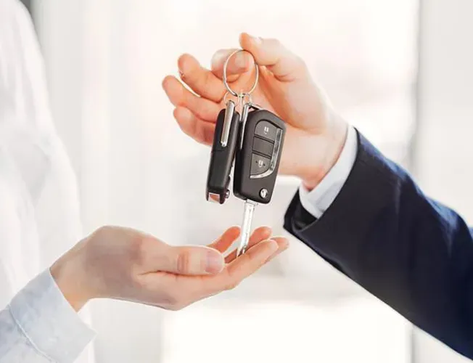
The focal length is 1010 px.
Query: Is the car key seen at x=256, y=162 small enough across to fit a 49 mm opening? True or false?
Result: true
Query: The car key seen at x=256, y=162 or the silver key shaft seen at x=246, y=226 bigger?
Result: the car key
Query: From this photo, how wide is the silver key shaft seen at x=246, y=226? [millimetres]
Result: around 7 mm
Query: Need the black key fob seen at x=223, y=154's length. [millimetres]
Result: around 74 mm
Query: For my lab report, what is the width of the key ring seen at x=225, y=80? [millimetres]
Result: around 36 mm
Query: Along the viewing direction, how far away is the silver key shaft seen at x=246, y=226? [millimetres]
Result: around 762 mm
